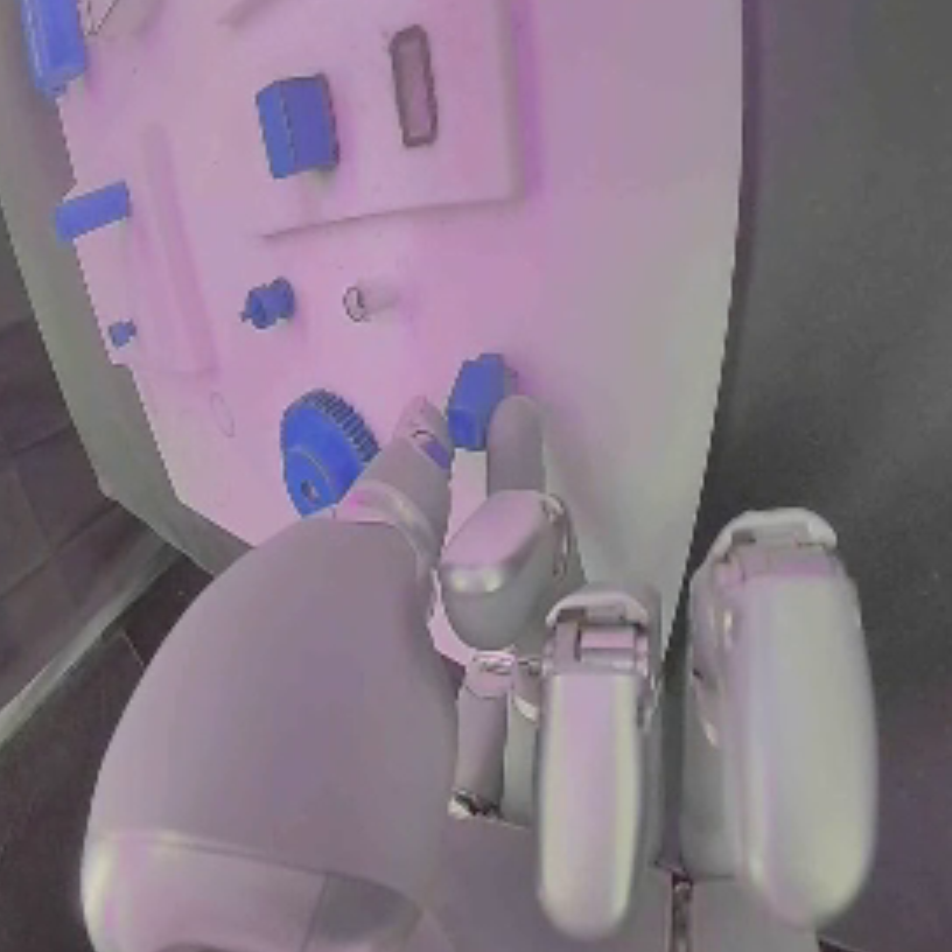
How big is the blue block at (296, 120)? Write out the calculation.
Actual span: about 2.3 cm
Opposite edges: (288, 78), (307, 171)
Apparent span = sqrt((307 - 288)^2 + (171 - 78)^2) = 95 px
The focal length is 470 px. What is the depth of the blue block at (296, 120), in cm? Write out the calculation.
Depth = focal length * actual span / apparent span = 470 * 2.3 / 95 = 11.4 cm
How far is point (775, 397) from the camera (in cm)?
9.4
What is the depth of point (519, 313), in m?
0.123
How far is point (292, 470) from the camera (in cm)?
19.9
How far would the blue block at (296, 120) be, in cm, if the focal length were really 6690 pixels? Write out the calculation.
Depth = focal length * actual span / apparent span = 6690 * 2.3 / 95 = 162.0 cm
